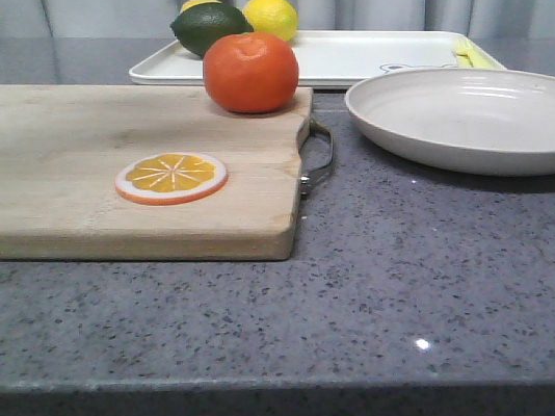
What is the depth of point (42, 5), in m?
0.736
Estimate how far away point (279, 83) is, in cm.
36.2
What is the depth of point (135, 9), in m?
0.739
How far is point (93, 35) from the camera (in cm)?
76.4
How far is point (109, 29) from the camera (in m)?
0.759
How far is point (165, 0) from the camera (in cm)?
73.8
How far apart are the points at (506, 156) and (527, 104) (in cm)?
16.9
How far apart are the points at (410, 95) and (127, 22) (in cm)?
49.8
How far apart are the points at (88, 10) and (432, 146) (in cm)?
66.2
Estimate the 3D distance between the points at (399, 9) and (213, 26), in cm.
29.3
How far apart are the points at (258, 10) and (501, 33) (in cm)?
37.8
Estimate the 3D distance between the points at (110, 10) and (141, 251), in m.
0.621
